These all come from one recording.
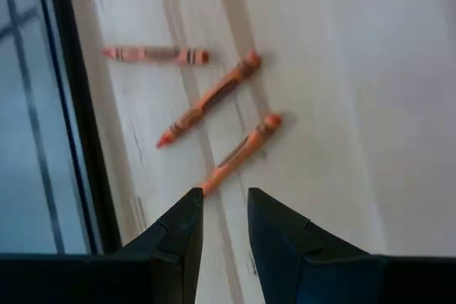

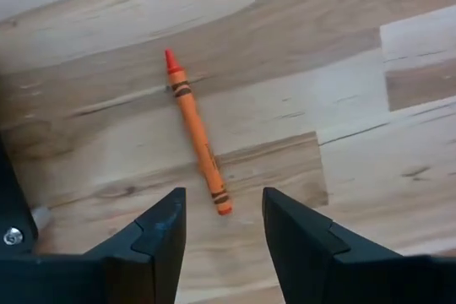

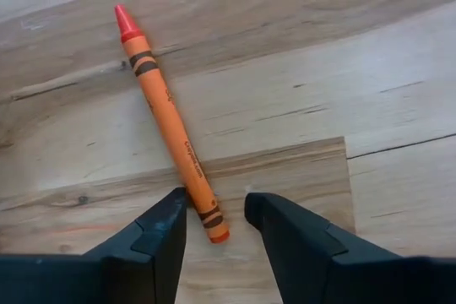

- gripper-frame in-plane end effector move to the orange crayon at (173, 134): left 2.0 centimetres and up 2.9 centimetres
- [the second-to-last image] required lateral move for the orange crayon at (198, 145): left
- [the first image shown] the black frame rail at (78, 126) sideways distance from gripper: left 10.9 centimetres
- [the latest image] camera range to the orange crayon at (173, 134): 9.5 centimetres
